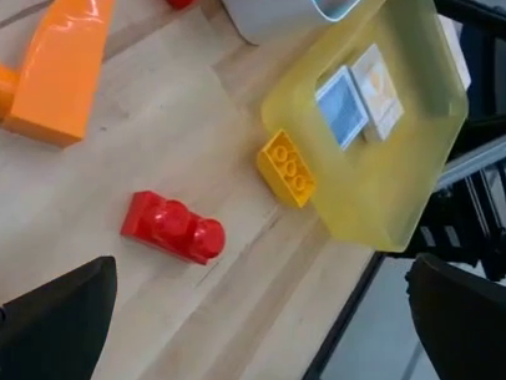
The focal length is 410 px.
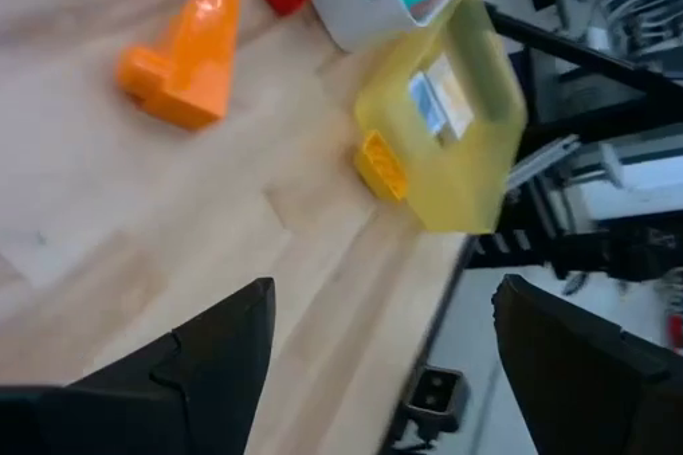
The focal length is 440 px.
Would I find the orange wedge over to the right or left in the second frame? left
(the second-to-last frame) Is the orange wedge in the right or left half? left
